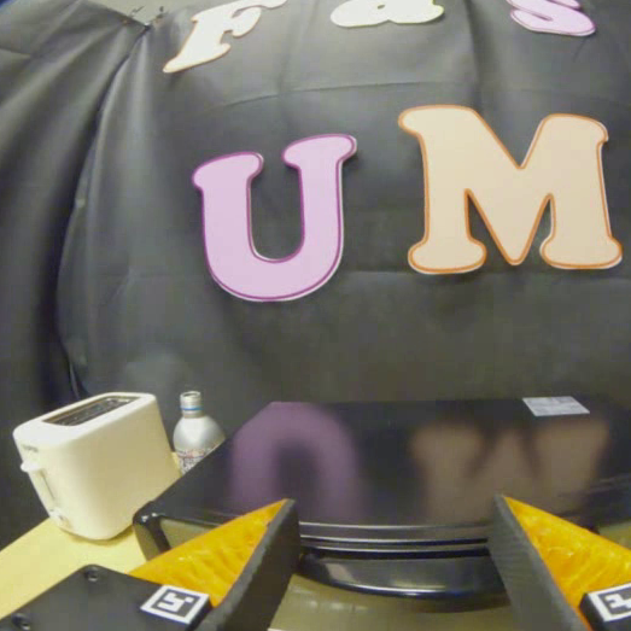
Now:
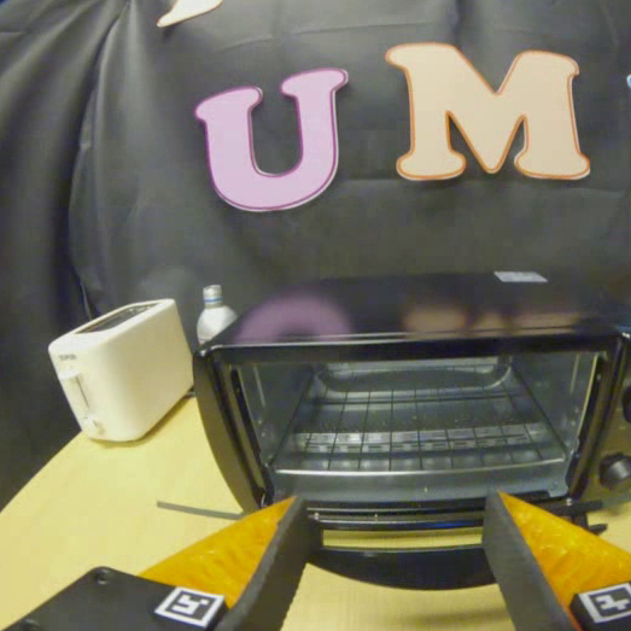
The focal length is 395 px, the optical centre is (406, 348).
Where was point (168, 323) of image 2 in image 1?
[146, 423]
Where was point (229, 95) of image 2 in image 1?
[229, 161]
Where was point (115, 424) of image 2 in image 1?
[82, 521]
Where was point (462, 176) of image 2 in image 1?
[482, 269]
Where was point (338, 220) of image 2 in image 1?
[342, 316]
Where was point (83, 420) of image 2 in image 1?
[50, 510]
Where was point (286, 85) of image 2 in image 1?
[289, 152]
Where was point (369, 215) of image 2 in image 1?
[377, 312]
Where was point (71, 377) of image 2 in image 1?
[36, 469]
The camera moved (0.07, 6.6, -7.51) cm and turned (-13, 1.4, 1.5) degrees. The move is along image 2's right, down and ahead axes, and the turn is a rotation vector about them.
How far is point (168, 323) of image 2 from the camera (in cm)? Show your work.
Match in image 1: (146, 423)
Lens distortion: too large to triangulate
Depth: about 51.5 cm
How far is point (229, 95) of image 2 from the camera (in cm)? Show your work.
Match in image 1: (229, 161)
Lens distortion: too large to triangulate
Depth: about 54.2 cm
